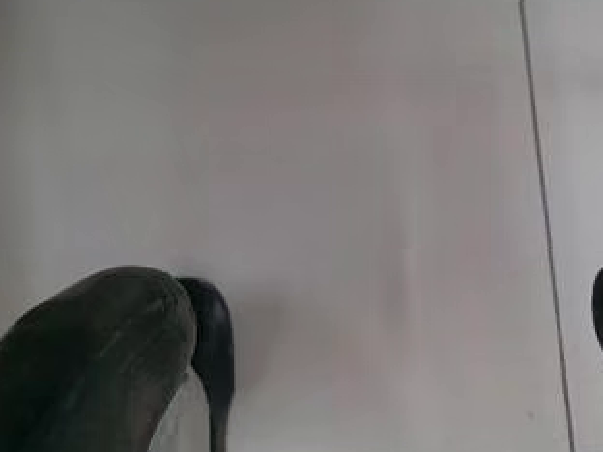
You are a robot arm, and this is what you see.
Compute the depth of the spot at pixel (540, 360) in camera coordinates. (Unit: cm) 59.5
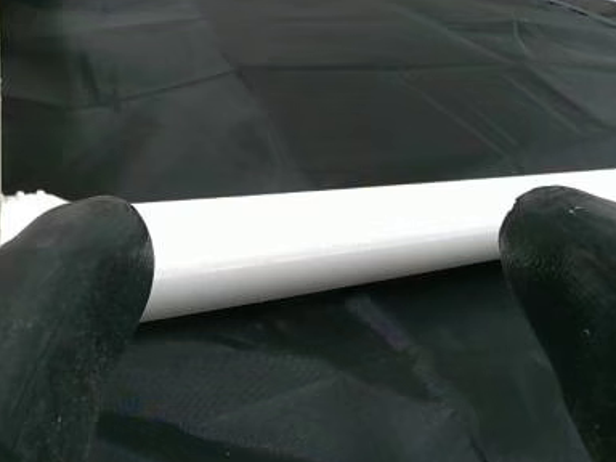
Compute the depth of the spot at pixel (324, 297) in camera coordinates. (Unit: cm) 22.1
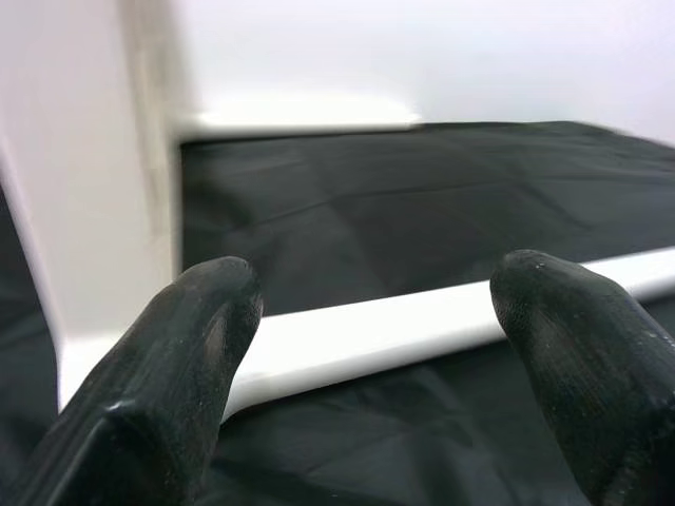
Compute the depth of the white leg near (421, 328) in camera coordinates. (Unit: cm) 22.2
